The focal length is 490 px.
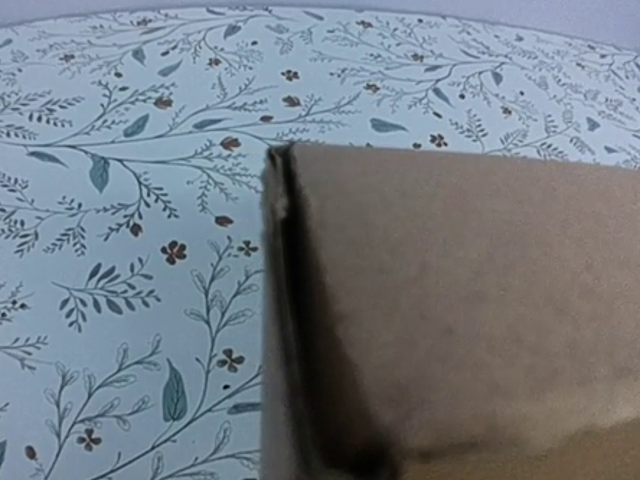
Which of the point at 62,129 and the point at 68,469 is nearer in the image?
the point at 68,469

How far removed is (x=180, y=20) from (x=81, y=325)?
0.35 m

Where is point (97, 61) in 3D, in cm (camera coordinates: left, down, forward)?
(20.3, -16.8, 40.3)

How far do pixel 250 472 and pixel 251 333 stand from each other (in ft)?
0.26

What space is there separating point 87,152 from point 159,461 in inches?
9.07

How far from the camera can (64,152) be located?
32.9 cm

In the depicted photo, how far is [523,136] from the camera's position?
432mm

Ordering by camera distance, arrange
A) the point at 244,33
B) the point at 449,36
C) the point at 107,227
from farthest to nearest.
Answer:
the point at 449,36 → the point at 244,33 → the point at 107,227

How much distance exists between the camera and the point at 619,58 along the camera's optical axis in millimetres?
622

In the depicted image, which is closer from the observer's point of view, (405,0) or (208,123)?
(208,123)

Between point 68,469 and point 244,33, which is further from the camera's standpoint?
point 244,33

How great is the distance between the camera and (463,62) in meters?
0.50

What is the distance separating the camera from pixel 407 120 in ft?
1.35

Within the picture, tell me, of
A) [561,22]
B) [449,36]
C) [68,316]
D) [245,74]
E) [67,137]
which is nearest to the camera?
[68,316]

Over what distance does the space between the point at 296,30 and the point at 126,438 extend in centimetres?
41.5

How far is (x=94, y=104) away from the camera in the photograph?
366mm

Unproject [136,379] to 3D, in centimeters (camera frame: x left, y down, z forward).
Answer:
(9.7, 7.5, 24.1)

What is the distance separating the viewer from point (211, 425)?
234 mm

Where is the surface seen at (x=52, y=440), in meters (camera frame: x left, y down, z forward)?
(0.135, 0.103, 0.211)

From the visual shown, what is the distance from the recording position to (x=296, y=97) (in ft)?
1.33

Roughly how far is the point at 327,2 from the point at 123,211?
0.36 meters

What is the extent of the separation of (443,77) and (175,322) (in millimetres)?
357

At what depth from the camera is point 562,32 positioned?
613 mm
